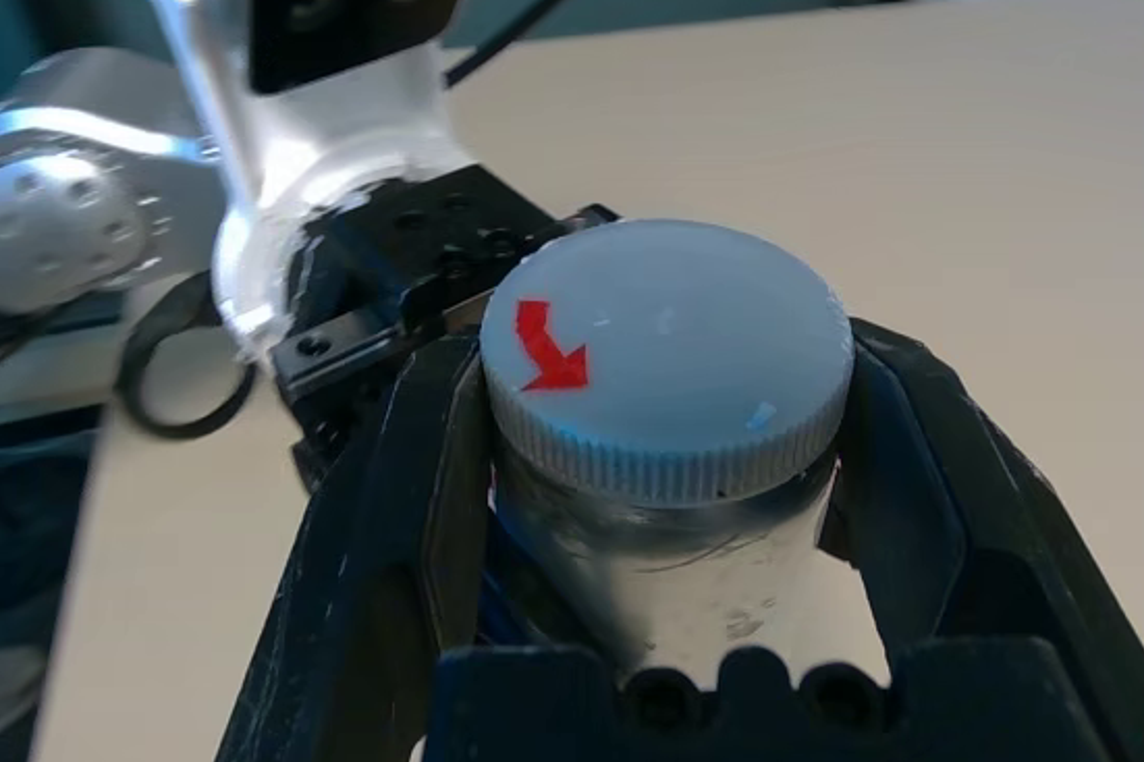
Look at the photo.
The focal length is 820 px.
Prompt: how wide would u say the cap near x=667, y=362 is
No need to be exact.
Response: 48 mm

Prompt: So how far away from us is the red arrow near x=561, y=372 in this picture? No need to be exact.
Response: 106 mm

